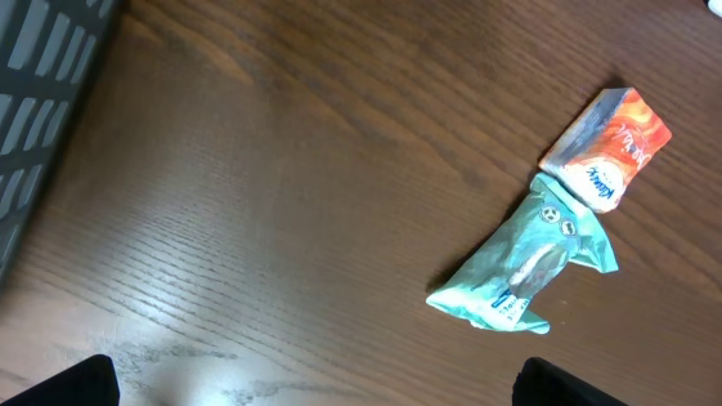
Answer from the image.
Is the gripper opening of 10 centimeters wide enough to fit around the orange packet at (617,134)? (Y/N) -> Y
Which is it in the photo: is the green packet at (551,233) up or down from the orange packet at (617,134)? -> down
